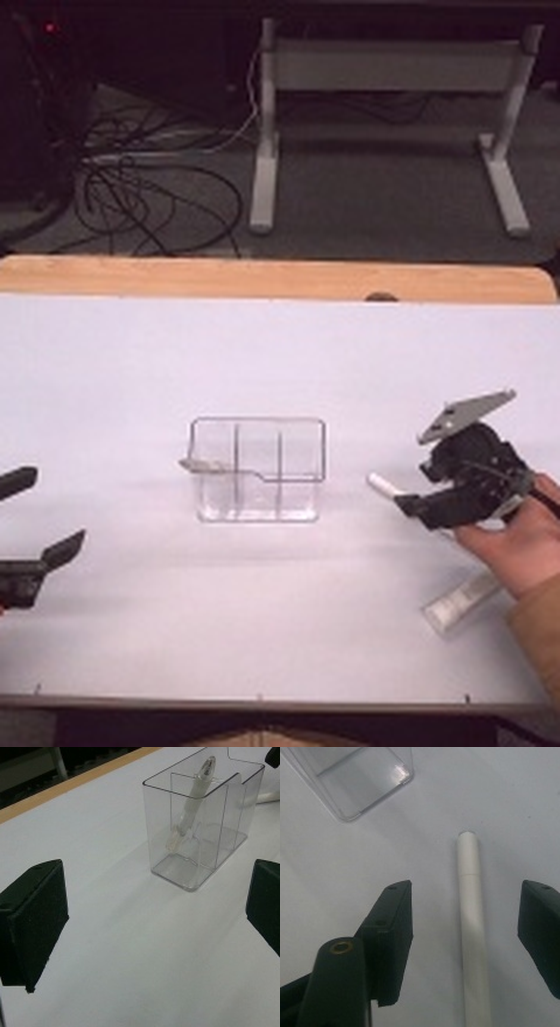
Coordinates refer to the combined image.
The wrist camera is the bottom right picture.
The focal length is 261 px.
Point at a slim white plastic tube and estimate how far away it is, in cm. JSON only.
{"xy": [471, 937], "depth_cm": 14.0}
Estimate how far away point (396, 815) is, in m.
0.169
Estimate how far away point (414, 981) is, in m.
0.141
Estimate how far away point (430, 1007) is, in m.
0.137
